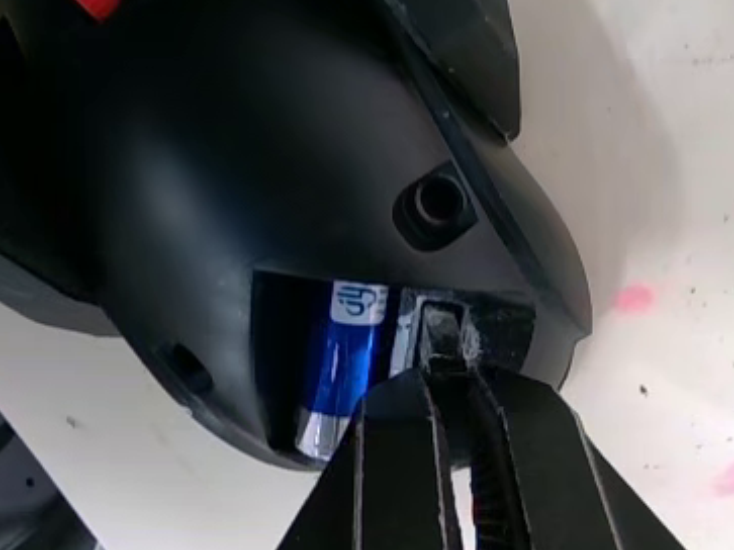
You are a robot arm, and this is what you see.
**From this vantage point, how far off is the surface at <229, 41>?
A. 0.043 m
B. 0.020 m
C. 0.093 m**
C.

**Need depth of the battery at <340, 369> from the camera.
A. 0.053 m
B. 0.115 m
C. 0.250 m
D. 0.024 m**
B.

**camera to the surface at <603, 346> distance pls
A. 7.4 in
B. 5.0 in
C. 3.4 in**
B.

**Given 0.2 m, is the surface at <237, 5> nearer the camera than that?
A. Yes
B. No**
A.

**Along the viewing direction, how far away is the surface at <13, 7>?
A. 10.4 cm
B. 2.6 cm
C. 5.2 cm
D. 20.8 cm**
A.

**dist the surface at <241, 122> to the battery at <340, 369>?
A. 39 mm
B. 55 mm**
A.

